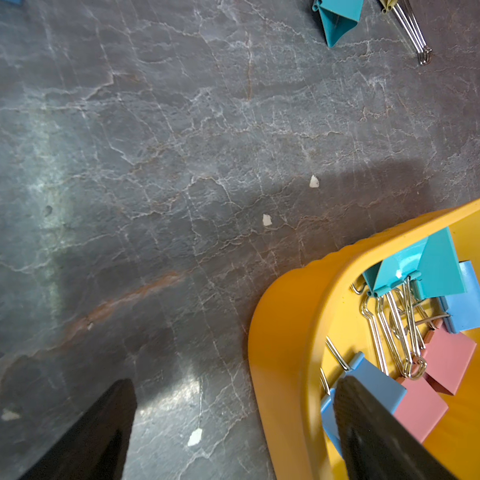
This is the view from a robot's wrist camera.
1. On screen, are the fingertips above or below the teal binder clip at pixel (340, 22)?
The fingertips appear below the teal binder clip at pixel (340, 22) in the image.
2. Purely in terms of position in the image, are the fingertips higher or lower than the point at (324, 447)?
The fingertips are higher in the image.
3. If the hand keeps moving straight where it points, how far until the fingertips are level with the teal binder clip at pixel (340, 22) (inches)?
About 6.8 in along the axis.
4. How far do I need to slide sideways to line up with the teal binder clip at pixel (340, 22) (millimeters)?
For the teal binder clip at pixel (340, 22): 75 mm to the right.
